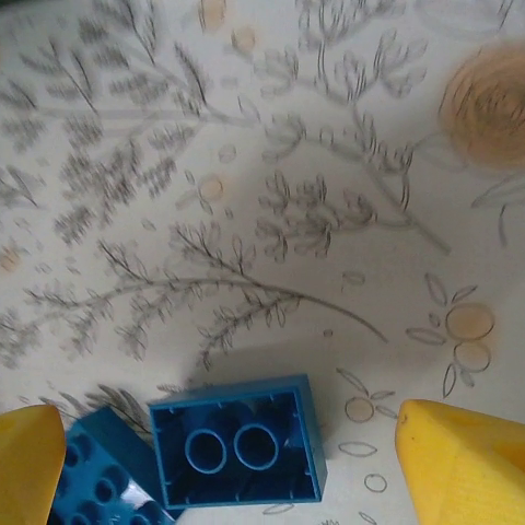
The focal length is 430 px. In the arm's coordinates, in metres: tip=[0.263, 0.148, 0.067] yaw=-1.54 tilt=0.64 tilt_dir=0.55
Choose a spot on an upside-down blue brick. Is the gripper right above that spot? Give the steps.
Upside-down blue brick: pixel (238, 454)
Spot straight below the gripper: (267, 396)
Offset right in the picture ≈ -0.008 m
Offset up in the picture ≈ -0.017 m
Picture right, in the arm's axes = (cos(yaw), sin(yaw)) = (cos(-1.54), sin(-1.54)) = (0.031, -1.000)
Picture up, in the arm's axes = (-sin(yaw), cos(yaw)) = (1.000, 0.031)
Move = offset right × picture right + offset up × picture up = -0.008 × (0.031, -1.000) + (-0.017) × (1.000, 0.031) = (-0.017, 0.007) m
New position = tip + move = (0.263, 0.148) + (-0.017, 0.007) = (0.246, 0.155) m
Distance to move = √((-0.017)² + 0.007²) = 0.018 m
Lined up (within 0.02 m)? 0.018 < 0.02, so yes
